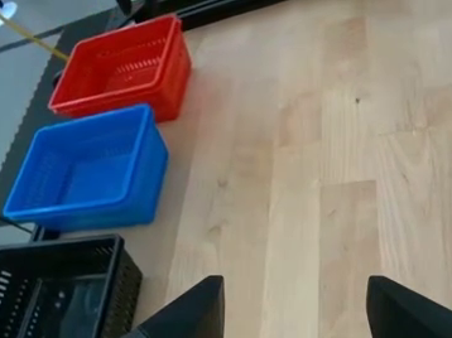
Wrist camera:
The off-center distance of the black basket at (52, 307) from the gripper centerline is 0.216m left.
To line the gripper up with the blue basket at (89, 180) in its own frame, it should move 0.207m left and 0.053m down.
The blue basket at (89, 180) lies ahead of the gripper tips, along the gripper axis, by 0.360m.
